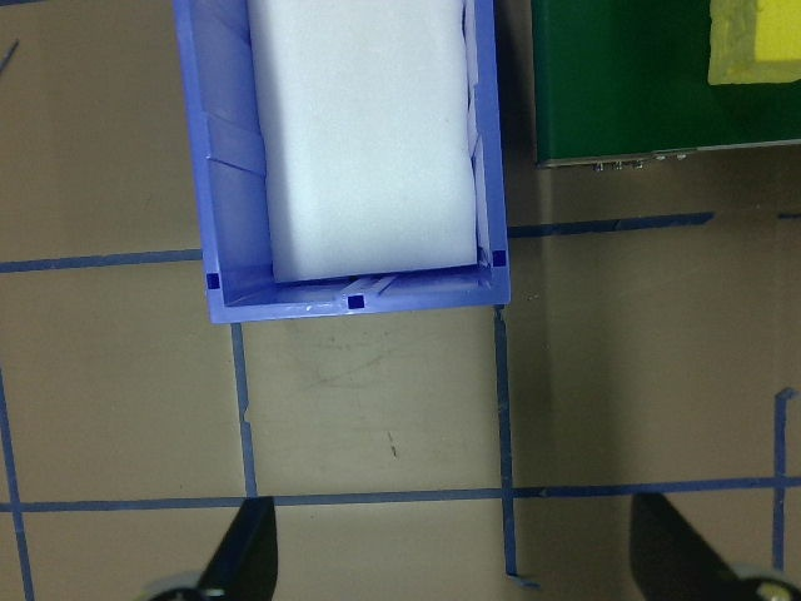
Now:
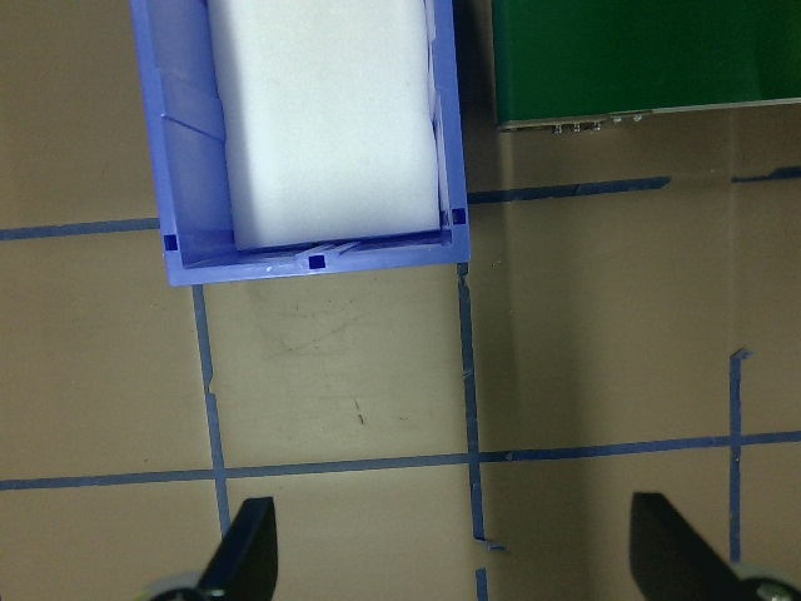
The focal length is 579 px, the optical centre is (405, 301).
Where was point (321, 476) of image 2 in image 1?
[353, 507]
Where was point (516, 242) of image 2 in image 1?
[553, 276]
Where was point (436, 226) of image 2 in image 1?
[473, 261]
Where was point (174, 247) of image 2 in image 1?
[216, 285]
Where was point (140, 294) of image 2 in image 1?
[179, 323]
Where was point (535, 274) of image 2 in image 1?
[572, 309]
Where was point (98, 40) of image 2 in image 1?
[144, 76]
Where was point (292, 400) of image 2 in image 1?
[326, 430]
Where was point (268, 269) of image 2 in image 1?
[308, 309]
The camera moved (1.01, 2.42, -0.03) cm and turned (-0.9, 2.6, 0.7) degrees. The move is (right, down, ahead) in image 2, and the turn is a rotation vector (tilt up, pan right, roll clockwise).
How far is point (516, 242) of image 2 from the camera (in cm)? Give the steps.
In image 1: (553, 276)
Lens distortion: small
Without the rotation = (553, 276) rotated by (0.9, -2.6, -0.7) degrees = (525, 266)
Shift in y = 266 - 242 = 24 px
Pixels from centre = 266 - 301 = -35 px
Depth = (focal length * move down - pixels from centre * move ahead) / shift = (579 * 2.42 - (-35) * (-0.03)) / 24 = (1401.18 - 1.05) / 24 = 1400.13 / 24 = 58.3 cm
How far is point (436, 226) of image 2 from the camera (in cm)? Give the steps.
In image 1: (473, 261)
Lens distortion: small
Without the rotation = (473, 261) rotated by (0.9, -2.6, -0.7) degrees = (446, 251)
Shift in y = 251 - 226 = 25 px
Pixels from centre = 251 - 301 = -50 px
Depth = (focal length * move down - pixels from centre * move ahead) / shift = (579 * 2.42 - (-50) * (-0.03)) / 25 = (1401.18 - 1.5) / 25 = 1399.68 / 25 = 56.0 cm
